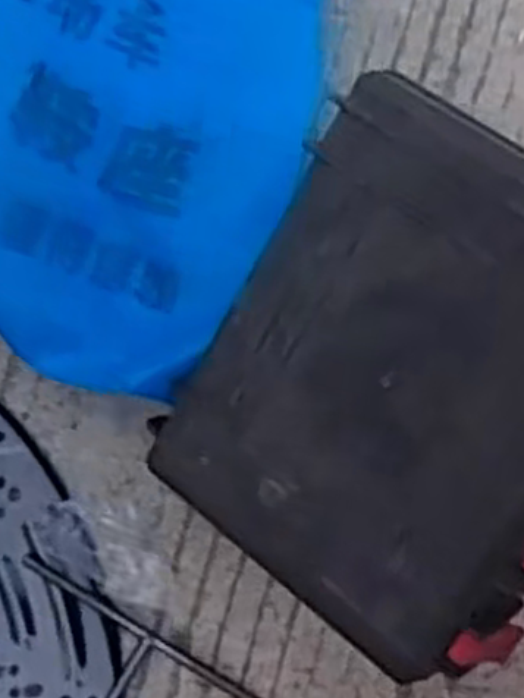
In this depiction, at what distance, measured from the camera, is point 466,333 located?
0.586 metres

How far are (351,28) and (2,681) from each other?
1.744 ft

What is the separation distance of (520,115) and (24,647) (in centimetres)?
51.8

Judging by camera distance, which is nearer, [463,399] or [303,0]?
[463,399]

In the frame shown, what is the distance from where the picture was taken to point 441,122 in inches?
23.12

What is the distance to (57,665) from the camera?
732 millimetres

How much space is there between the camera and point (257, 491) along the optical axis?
0.639 m

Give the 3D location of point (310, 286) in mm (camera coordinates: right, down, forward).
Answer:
(26, -34, 615)

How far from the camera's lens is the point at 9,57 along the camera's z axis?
2.347 feet

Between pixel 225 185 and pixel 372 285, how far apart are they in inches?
7.62

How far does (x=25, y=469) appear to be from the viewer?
75.1 centimetres

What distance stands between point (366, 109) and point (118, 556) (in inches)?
13.13

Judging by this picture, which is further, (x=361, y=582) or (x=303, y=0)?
(x=303, y=0)

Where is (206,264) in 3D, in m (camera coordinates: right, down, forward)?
(-0.037, -0.056, 0.741)

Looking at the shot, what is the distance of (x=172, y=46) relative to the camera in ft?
2.568

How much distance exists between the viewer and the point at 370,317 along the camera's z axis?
0.603 m

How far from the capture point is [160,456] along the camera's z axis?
671mm

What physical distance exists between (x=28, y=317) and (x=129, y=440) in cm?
13.0

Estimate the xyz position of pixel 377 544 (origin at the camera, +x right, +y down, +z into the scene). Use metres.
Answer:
(0.062, 0.105, 0.605)

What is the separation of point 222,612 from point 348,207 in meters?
0.305
